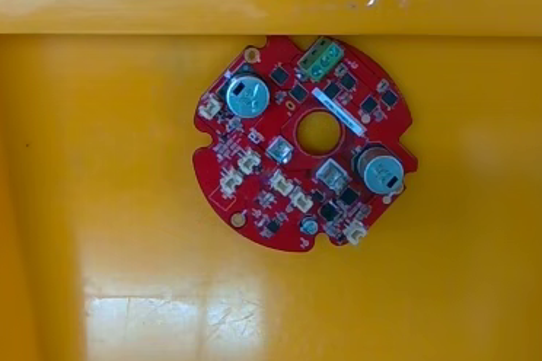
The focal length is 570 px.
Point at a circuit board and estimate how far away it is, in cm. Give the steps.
Position in the image: (254, 166)
Endpoints: (230, 224), (374, 62)
Apparent size = sqrt((374 - 230)^2 + (224 - 62)^2) = 217 px
True size ≈ 9.1 cm
Depth = focal length * true size / apparent size = 570 * 9.1 / 217 = 23.9 cm
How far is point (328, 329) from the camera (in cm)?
28.2
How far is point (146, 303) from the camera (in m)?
0.275
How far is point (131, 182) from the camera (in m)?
0.253
